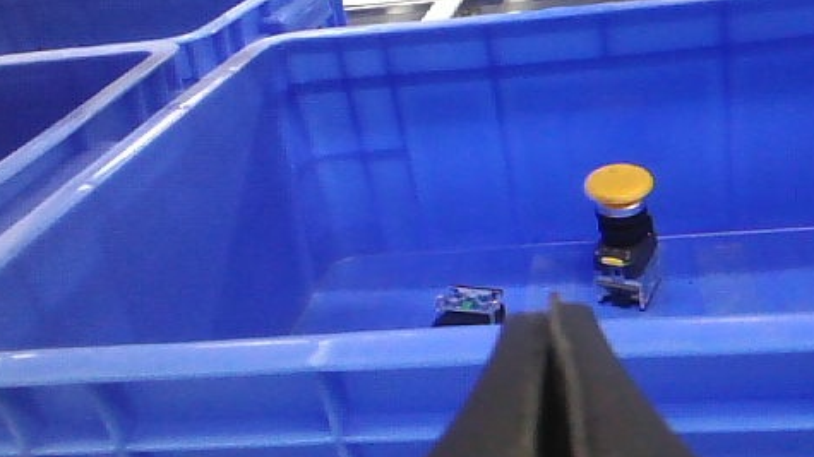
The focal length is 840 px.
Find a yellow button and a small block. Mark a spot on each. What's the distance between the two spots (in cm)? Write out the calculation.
Yellow button: at (619, 189), depth: about 46.6 cm
Small block: at (466, 302), depth: about 46.9 cm
Gap in the image plane: about 10.6 cm
Depth gap = 46.9 - 46.6 = 0.3 cm
Distance = sqrt(gap in the image plane^2 + depth gap^2) = sqrt(10.6^2 + 0.3^2) = 10.6 cm
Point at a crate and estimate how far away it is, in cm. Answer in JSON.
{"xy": [249, 353], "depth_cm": 22.7}
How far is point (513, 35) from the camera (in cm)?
50.4
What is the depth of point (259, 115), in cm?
49.4
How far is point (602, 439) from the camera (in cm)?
8.0
